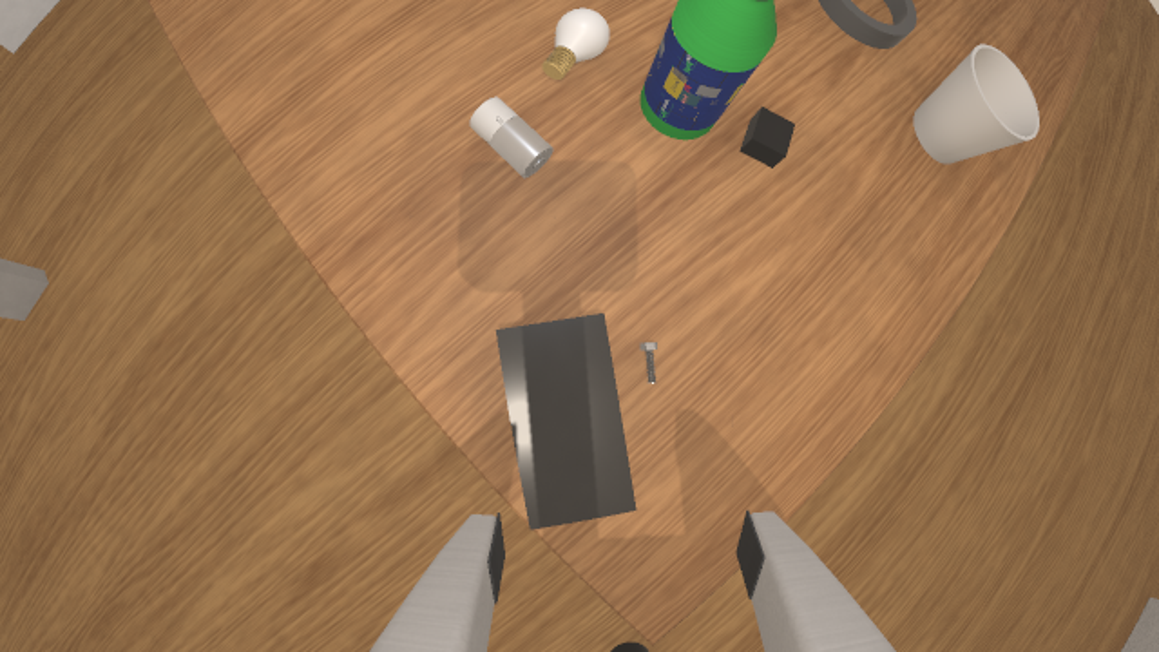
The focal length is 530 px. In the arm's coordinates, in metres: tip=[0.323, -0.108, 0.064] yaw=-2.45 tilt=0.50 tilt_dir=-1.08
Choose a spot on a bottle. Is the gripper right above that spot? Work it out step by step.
Bottle: pixel (705, 62)
Where the gripper would land: (576, 458)
Gap right in the picture: about 0.060 m
Gap up in the picture: about 0.205 m
Picture right, in the arm's axes = (cos(yaw), sin(yaw)) = (cos(-2.45), sin(-2.45)) = (-0.770, -0.638)
Picture up, in the arm's axes = (-sin(yaw), cos(yaw)) = (0.638, -0.770)
Move = gap right * picture right + gap up * picture up = 0.060 * (-0.770, -0.638) + 0.205 * (0.638, -0.770) = (0.085, -0.196) m
Target = tip + move = (0.323, -0.108) + (0.085, -0.196) = (0.408, -0.304) m
Length of the move = sqrt(0.085^2 + (-0.196)^2) = 0.214 m
Lined up (within 0.02 m)? 0.214 >= 0.02, so no
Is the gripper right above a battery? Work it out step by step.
Battery: pixel (511, 136)
Where the gripper would land: (576, 458)
Gap right in the picture: about -0.041 m
Gap up in the picture: about 0.184 m
Picture right, in the arm's axes = (cos(yaw), sin(yaw)) = (cos(-2.45), sin(-2.45)) = (-0.770, -0.638)
Picture up, in the arm's axes = (-sin(yaw), cos(yaw)) = (0.638, -0.770)
Move = gap right * picture right + gap up * picture up = -0.041 * (-0.770, -0.638) + 0.184 * (0.638, -0.770) = (0.149, -0.116) m
Target = tip + move = (0.323, -0.108) + (0.149, -0.116) = (0.472, -0.224) m
Length of the move = sqrt(0.149^2 + (-0.116)^2) = 0.189 m
Lined up (within 0.02 m)? 0.189 >= 0.02, so no
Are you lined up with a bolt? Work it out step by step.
Bolt: pixel (649, 359)
Where the gripper would land: (576, 458)
Gap right in the picture: about 0.045 m
Gap up in the picture: about 0.055 m
Picture right, in the arm's axes = (cos(yaw), sin(yaw)) = (cos(-2.45), sin(-2.45)) = (-0.770, -0.638)
Picture up, in the arm's axes = (-sin(yaw), cos(yaw)) = (0.638, -0.770)
Move = gap right * picture right + gap up * picture up = 0.045 * (-0.770, -0.638) + 0.055 * (0.638, -0.770) = (0.000, -0.071) m
Target = tip + move = (0.323, -0.108) + (0.000, -0.071) = (0.323, -0.179) m
Length of the move = sqrt(0.000^2 + (-0.071)^2) = 0.071 m
Lined up (within 0.02 m)? 0.071 >= 0.02, so no
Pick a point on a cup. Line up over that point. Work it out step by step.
Cup: pixel (967, 115)
Where the gripper would land: (576, 458)
Gap right in the picture: about 0.283 m
Gap up in the picture: about 0.229 m
Picture right, in the arm's axes = (cos(yaw), sin(yaw)) = (cos(-2.45), sin(-2.45)) = (-0.770, -0.638)
Picture up, in the arm's axes = (-sin(yaw), cos(yaw)) = (0.638, -0.770)
Move = gap right * picture right + gap up * picture up = 0.283 * (-0.770, -0.638) + 0.229 * (0.638, -0.770) = (-0.072, -0.357) m
Target = tip + move = (0.323, -0.108) + (-0.072, -0.357) = (0.251, -0.465) m
Length of the move = sqrt((-0.072)^2 + (-0.357)^2) = 0.364 m
Lined up before the move (within 0.02 m)? 0.364 >= 0.02, so no
